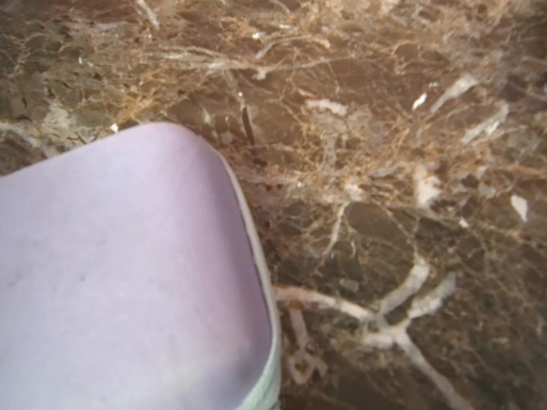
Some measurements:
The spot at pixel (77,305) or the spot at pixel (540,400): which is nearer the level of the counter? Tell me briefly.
It's the spot at pixel (540,400).

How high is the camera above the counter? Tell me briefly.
It's 11.3 centimetres up.

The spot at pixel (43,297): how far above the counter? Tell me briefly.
Its height is 3.0 centimetres.

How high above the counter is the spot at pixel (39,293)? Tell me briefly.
Its height is 3.0 centimetres.

